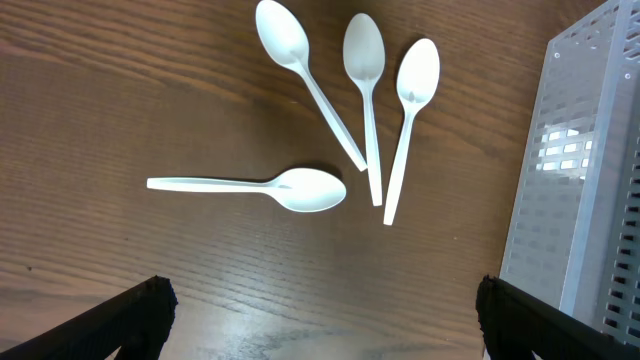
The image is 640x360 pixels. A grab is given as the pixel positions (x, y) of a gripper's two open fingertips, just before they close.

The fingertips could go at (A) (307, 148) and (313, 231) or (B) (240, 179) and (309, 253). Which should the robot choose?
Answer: A

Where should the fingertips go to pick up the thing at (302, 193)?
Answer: [[298, 157], [300, 222]]

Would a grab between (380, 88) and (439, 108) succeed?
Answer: Yes

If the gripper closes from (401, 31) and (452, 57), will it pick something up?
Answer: No

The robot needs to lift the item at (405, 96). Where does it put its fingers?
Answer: [[382, 91], [440, 106]]

